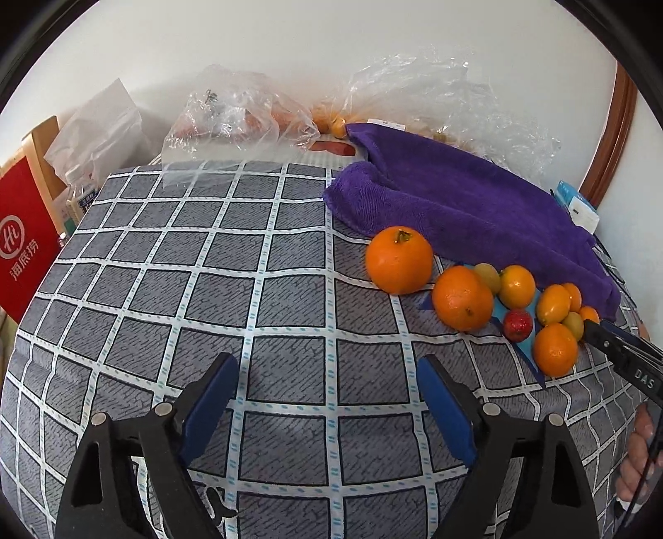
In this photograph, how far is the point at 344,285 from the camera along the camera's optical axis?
150 mm

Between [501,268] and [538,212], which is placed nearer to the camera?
[501,268]

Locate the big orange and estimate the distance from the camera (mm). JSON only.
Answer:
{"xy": [399, 260], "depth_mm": 134}

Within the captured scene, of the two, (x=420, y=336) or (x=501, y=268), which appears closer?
(x=420, y=336)

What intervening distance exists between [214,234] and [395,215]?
5.08 inches

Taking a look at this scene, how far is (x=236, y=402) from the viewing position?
0.101 meters

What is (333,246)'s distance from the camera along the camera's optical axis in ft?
0.549

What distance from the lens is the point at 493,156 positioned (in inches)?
12.10

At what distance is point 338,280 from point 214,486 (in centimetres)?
12.7

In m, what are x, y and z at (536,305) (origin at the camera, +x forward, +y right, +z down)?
(0.161, 0.177, 0.015)

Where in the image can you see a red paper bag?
(25, 236)

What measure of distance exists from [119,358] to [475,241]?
0.243m

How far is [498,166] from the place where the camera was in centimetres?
28.4

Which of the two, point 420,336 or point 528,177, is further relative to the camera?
point 528,177

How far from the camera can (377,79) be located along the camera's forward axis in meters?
0.298

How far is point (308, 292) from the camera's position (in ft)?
0.464

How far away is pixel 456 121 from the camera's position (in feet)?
1.082

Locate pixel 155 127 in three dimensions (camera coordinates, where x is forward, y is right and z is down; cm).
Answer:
(37.1, -36.9, -34.4)

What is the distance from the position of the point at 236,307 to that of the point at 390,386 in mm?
90
